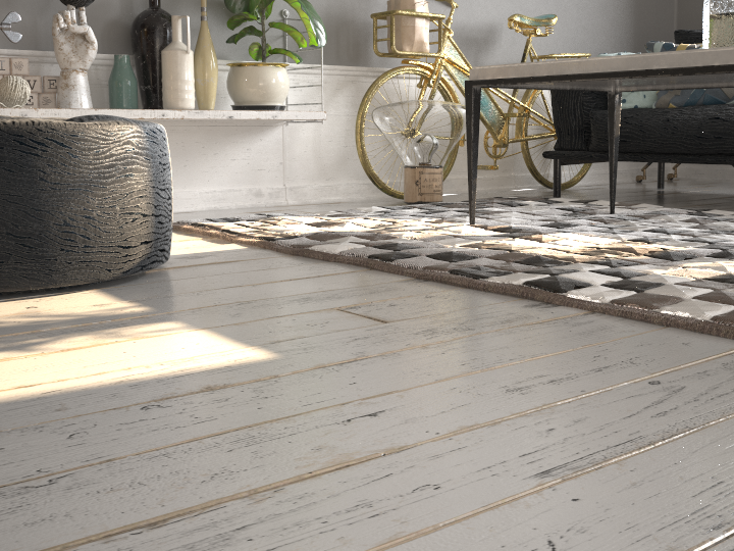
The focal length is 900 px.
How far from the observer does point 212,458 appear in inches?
35.8

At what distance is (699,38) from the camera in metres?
4.09

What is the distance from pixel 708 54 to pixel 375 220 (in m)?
1.21

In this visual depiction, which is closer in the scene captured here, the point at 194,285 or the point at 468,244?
the point at 194,285

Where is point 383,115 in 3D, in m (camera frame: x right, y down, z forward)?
(0.07, -0.64, 3.61)

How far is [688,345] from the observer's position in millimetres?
1333

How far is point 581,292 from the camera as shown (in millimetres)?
1667

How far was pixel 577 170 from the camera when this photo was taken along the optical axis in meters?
4.71

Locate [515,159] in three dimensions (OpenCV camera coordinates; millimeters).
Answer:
(779, -608, 4686)

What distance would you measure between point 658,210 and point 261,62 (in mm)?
1569

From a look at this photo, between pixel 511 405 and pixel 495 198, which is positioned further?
pixel 495 198

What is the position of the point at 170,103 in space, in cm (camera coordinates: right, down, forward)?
(-70, -61, 320)

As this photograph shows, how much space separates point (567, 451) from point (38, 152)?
1.22 metres

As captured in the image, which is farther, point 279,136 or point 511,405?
point 279,136

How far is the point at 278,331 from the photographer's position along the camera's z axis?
147 centimetres

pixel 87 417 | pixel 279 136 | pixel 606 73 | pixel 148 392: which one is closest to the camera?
pixel 87 417

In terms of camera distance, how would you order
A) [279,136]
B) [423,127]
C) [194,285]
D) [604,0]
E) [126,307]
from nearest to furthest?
[126,307] → [194,285] → [423,127] → [279,136] → [604,0]

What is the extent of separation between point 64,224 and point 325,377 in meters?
0.81

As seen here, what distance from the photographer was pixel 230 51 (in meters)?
3.62

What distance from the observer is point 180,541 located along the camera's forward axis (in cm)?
73

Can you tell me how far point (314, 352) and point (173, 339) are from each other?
242mm

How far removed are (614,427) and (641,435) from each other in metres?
0.03

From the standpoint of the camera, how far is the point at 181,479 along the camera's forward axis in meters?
0.86
